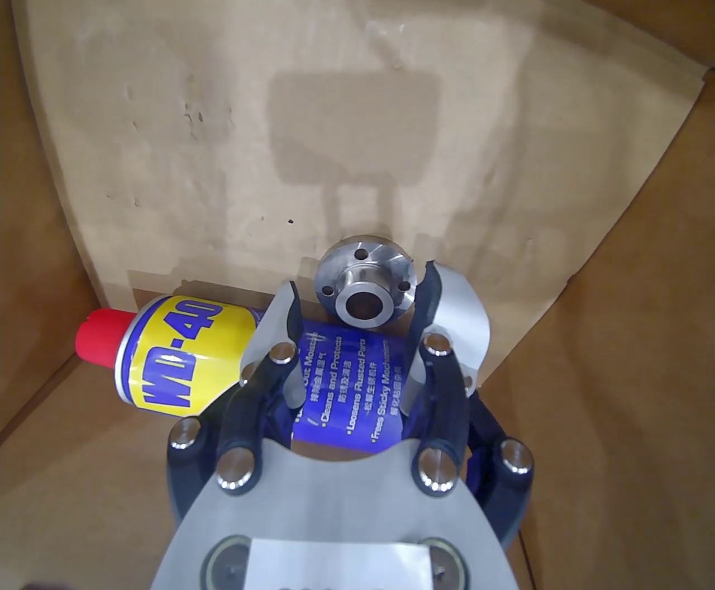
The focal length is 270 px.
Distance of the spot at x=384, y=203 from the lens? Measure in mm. 125 mm
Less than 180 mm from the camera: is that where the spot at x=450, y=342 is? yes
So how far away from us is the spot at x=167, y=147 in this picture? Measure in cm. 11.8 cm
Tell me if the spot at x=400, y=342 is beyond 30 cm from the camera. no
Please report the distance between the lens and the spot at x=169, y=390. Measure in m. 0.121 m
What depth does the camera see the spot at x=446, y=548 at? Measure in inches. 1.9 in
